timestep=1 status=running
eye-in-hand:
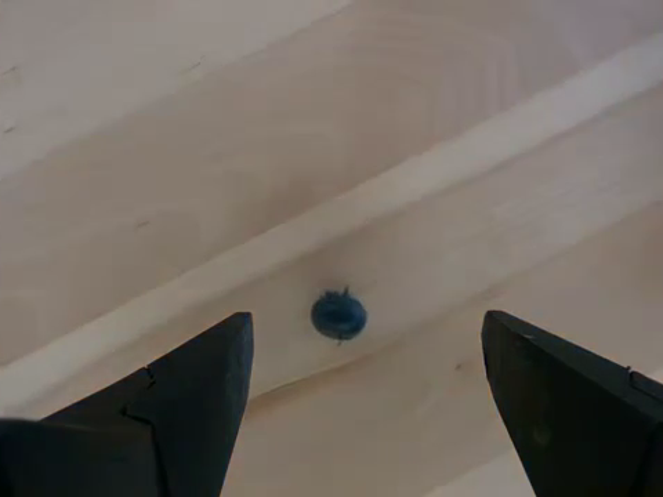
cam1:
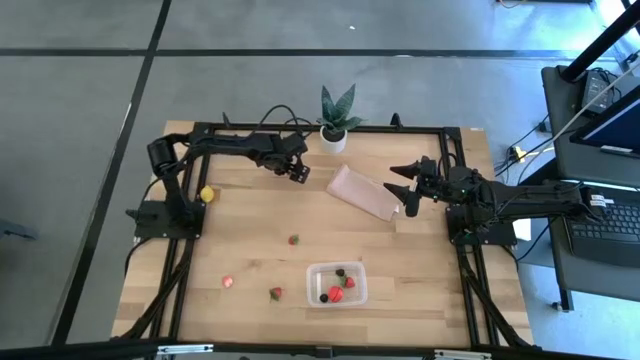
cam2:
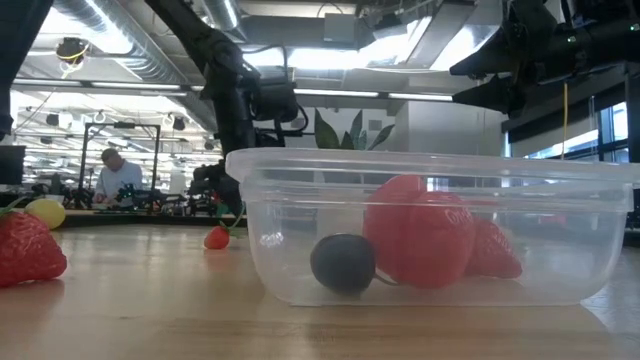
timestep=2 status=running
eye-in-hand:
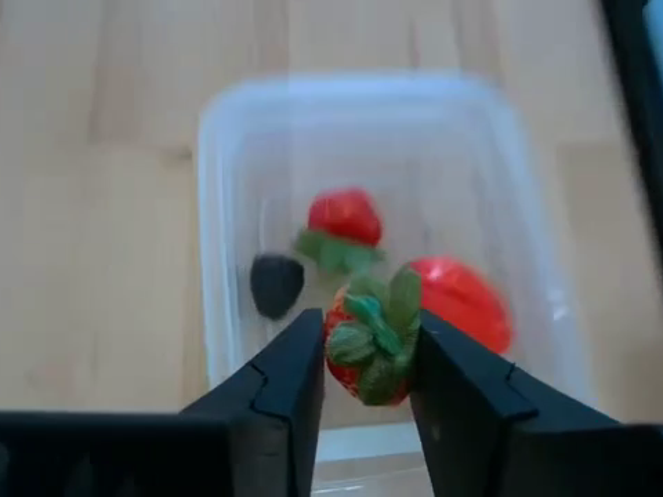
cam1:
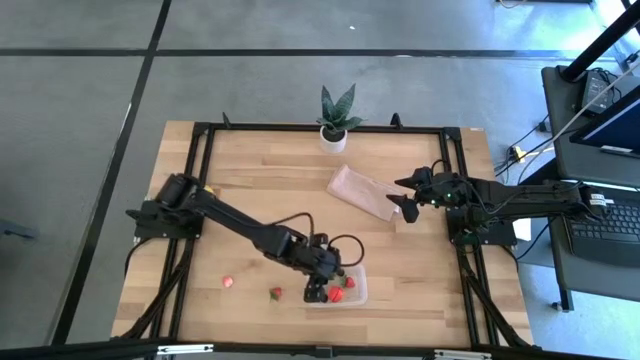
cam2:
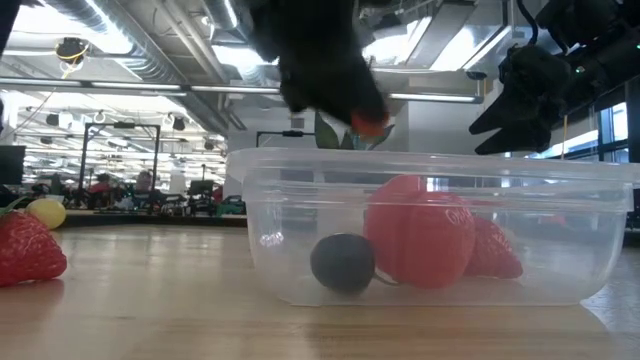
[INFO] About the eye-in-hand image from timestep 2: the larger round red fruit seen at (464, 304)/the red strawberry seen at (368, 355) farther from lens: The larger round red fruit
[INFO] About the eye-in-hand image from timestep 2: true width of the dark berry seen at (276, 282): 22 mm
